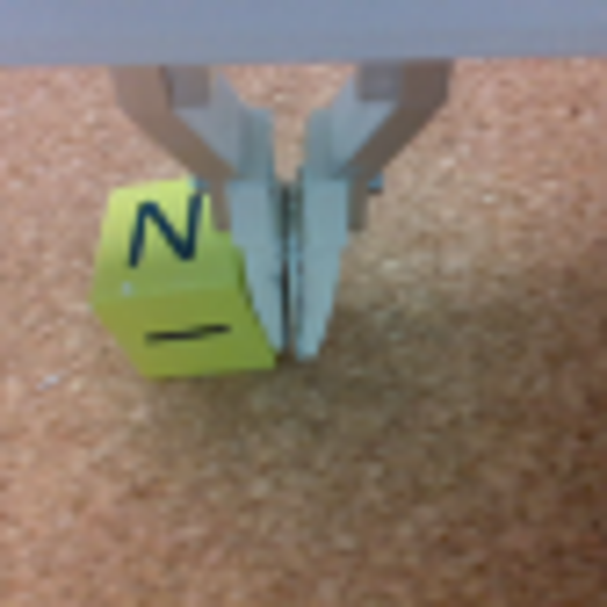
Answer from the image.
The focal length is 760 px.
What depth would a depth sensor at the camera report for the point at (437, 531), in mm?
155
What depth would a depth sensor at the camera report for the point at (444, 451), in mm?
165
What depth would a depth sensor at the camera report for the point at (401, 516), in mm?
158
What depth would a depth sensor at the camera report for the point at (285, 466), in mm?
170
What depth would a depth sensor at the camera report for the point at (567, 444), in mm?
161
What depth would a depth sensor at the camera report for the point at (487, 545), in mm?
152
